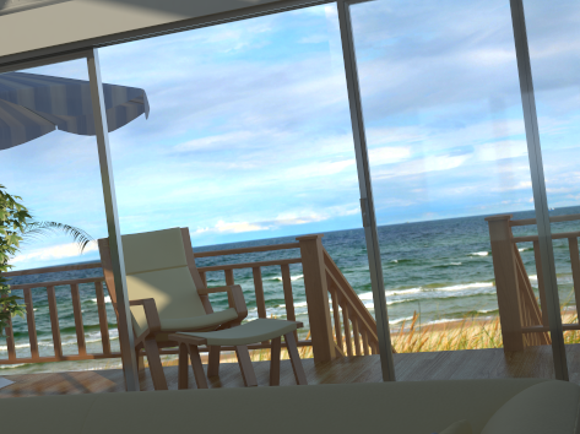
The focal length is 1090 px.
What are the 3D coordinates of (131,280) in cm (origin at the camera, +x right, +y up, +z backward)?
(-101, -41, -691)

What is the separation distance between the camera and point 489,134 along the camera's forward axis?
4.81 metres

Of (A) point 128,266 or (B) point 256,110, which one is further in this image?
(B) point 256,110

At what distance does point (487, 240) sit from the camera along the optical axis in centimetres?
485

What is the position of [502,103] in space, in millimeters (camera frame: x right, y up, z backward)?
(898, 485, -4795)

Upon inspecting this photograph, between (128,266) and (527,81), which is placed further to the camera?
(128,266)

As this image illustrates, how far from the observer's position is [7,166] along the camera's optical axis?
220 inches

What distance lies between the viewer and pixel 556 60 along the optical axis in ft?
15.5

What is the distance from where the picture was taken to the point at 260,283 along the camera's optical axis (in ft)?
24.0

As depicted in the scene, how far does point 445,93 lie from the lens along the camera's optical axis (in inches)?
191

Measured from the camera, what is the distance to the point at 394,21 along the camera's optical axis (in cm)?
491

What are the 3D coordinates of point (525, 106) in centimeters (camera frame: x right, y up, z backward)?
(99, 47, -477)

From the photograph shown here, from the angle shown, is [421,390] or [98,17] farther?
[98,17]

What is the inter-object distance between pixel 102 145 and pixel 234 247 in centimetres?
643

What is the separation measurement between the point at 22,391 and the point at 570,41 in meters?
3.20

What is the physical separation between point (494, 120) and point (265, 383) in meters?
2.48

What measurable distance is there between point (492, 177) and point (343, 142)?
6887 mm

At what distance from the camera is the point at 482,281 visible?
16.0ft

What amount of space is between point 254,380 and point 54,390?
4.56ft

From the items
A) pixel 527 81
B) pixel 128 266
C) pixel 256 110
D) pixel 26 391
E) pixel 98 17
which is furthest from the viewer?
pixel 256 110

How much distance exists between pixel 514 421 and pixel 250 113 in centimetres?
976

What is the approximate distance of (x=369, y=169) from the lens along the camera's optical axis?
196 inches

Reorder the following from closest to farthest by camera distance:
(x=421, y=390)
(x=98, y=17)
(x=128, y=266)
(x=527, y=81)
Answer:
(x=421, y=390)
(x=527, y=81)
(x=98, y=17)
(x=128, y=266)
